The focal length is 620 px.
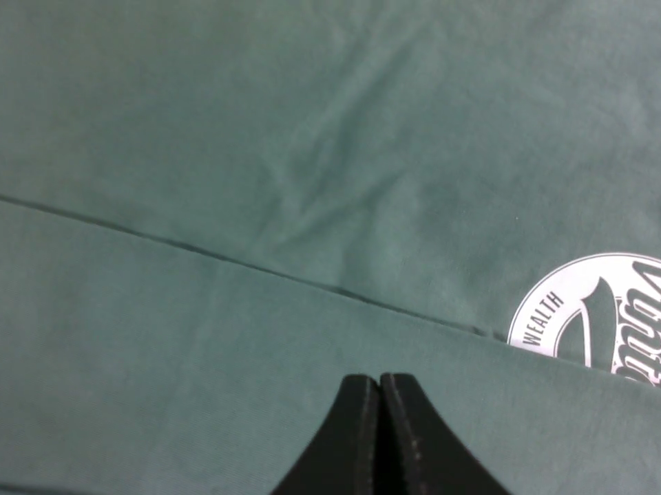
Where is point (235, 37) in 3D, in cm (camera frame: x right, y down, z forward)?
(-4.1, -9.1, 27.5)

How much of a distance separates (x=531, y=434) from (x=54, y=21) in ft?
0.89

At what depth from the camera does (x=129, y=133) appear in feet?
0.89

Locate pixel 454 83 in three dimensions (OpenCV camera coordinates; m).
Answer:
(0.050, -0.066, 0.250)

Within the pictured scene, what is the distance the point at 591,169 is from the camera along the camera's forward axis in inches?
9.13

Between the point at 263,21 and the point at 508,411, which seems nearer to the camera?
the point at 508,411

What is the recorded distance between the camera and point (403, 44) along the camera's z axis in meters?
0.26

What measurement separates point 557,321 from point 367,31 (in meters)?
0.14

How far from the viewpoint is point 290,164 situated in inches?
10.05

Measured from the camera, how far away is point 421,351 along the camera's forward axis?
0.743 ft

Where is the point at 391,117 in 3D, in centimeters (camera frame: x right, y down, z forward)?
(2.5, -5.3, 25.2)

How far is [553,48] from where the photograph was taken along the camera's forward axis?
24.6cm

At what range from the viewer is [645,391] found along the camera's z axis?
0.21 metres

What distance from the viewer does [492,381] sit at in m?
0.22

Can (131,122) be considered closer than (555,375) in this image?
No

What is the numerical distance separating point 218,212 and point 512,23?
14.1cm

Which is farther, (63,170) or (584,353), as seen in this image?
(63,170)

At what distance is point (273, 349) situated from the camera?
23.7 cm

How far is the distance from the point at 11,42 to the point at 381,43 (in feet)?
0.56

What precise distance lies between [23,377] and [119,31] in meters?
0.15

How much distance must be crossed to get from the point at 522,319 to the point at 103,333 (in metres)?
0.16
